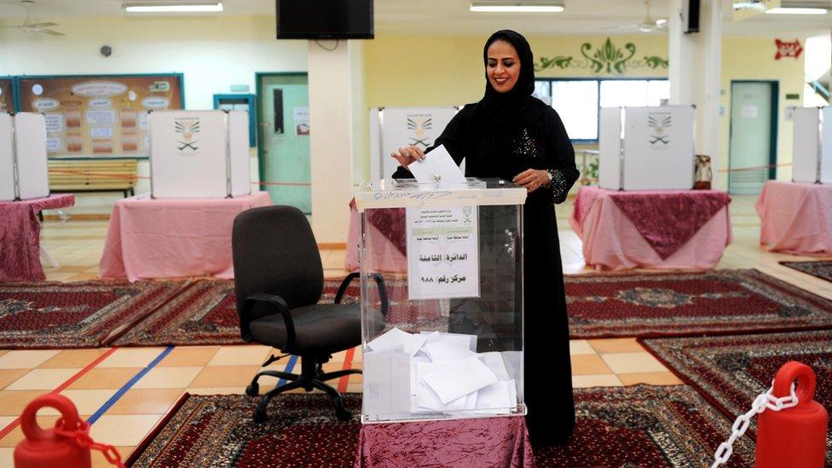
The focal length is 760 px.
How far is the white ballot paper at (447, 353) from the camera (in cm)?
173.2
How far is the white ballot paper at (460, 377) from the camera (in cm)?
167.3
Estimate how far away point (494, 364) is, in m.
1.751
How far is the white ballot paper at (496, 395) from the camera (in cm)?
167.9
